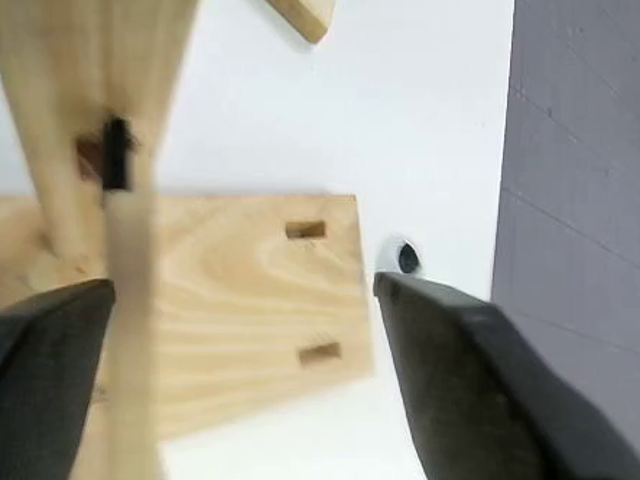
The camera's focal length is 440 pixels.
| the crossbar seen at column 127, row 289 camera range | 10.0 centimetres |
| spatial distance the crossbar seen at column 127, row 289 to point column 39, row 363 | 3.8 centimetres |
| point column 486, row 311 range from camera | 7.4 centimetres |
| d_depth(point column 292, row 373, point column 46, row 340) | 19.8 centimetres |
